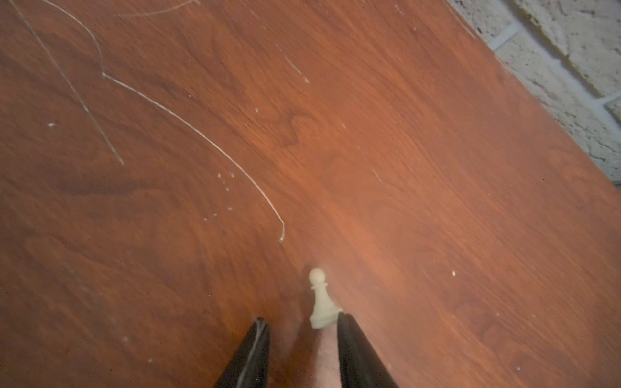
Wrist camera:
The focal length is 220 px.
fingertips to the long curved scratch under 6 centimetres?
no
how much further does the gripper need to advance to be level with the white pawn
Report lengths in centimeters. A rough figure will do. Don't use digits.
one centimetre
